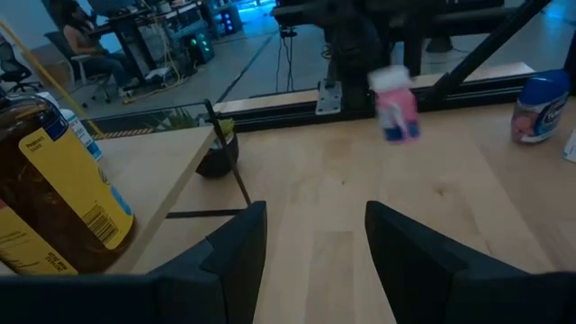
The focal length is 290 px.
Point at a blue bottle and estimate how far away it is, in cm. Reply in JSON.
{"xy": [543, 98], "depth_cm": 37.4}
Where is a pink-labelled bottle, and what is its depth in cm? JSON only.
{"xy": [391, 81], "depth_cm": 31.3}
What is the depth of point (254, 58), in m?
4.330
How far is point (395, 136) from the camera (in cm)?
33.2
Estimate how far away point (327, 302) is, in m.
0.293
